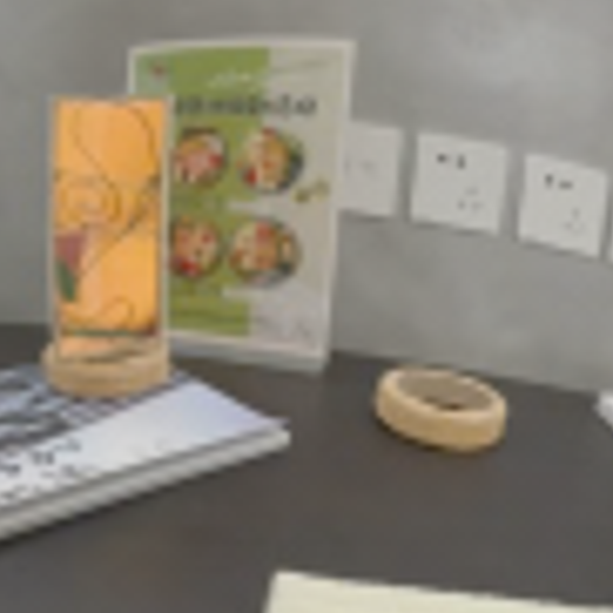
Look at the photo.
Operator: distance from camera to point (447, 340) in millimetres? No need to be exact. Return JSON.
Robot: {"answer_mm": 582}
Operator: distance from camera to point (131, 117) in millimetres? No need to be exact. Return JSON.
Robot: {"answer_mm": 396}
Operator: distance from camera to point (589, 104) in millimetres? No need to be exact. Return JSON.
Robot: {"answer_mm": 519}
